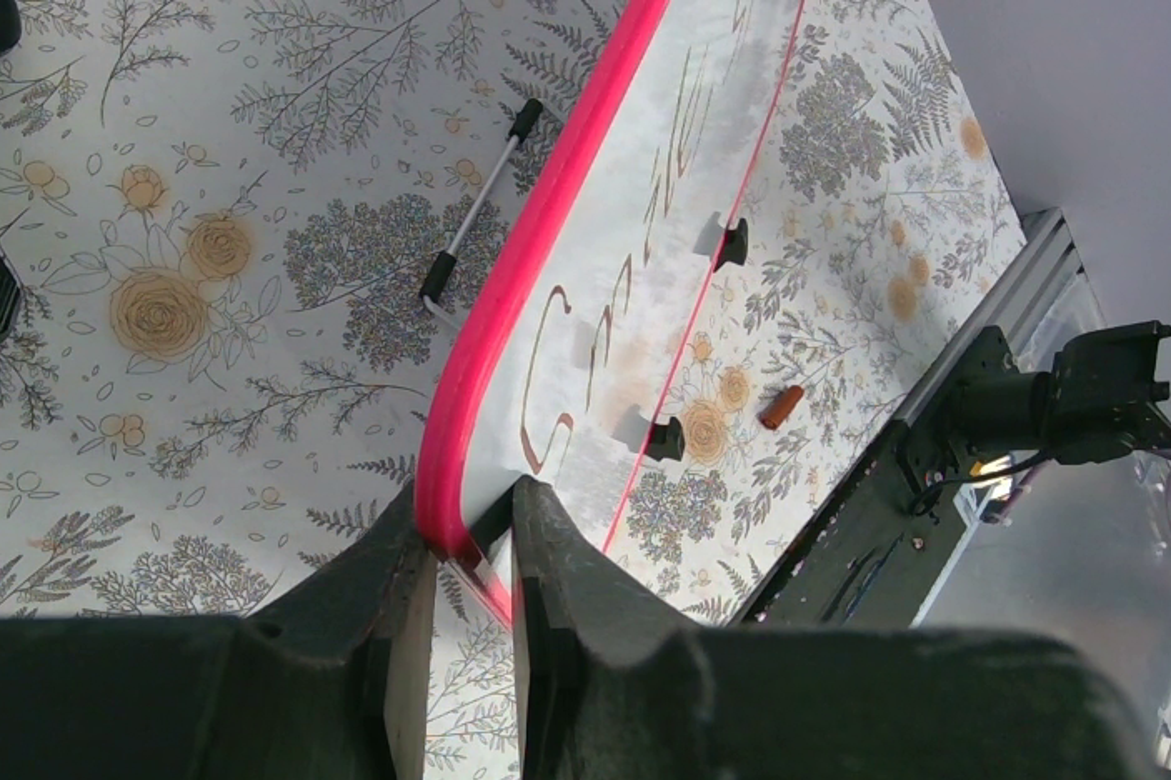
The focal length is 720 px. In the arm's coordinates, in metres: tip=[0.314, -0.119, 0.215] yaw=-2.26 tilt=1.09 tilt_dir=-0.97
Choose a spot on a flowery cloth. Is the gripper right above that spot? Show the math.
Flowery cloth: pixel (215, 157)
Going straight down, the gripper lands at: (273, 506)
Error right in the picture ~ -0.036 m
Error up in the picture ~ 0.158 m
Picture right, in the arm's axes = (cos(yaw), sin(yaw)) = (cos(-2.26), sin(-2.26)) = (-0.636, -0.772)
Picture up, in the arm's axes = (-sin(yaw), cos(yaw)) = (0.772, -0.636)
Move = error right * picture right + error up * picture up = -0.036 * (-0.636, -0.772) + 0.158 * (0.772, -0.636) = (0.145, -0.073) m
New position = tip + move = (0.314, -0.119) + (0.145, -0.073) = (0.459, -0.192) m
Distance to move = sqrt(0.145**2 + (-0.073)**2) = 0.162 m
Lined up (within 0.02 m)? 0.162 >= 0.02, so no
